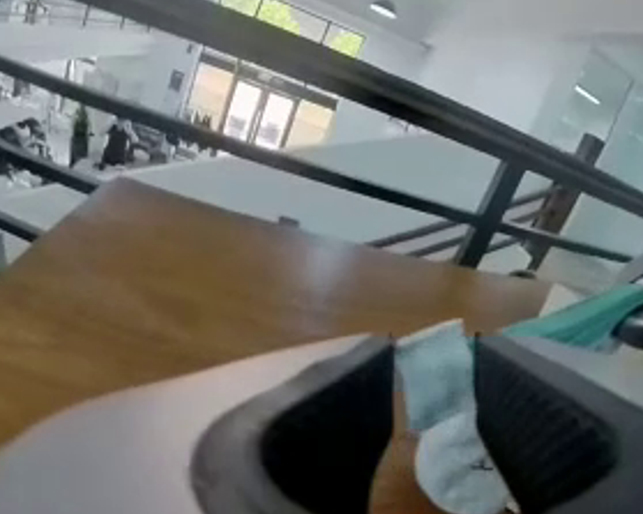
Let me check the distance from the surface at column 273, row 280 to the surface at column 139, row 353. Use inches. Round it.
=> Best guess: 8 in.
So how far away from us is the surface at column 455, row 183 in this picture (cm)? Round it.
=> I'd say 229 cm.
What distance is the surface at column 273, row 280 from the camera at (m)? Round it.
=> 0.47 m.
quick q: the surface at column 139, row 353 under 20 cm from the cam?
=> Nope.
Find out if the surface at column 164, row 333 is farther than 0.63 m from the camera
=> Nope.
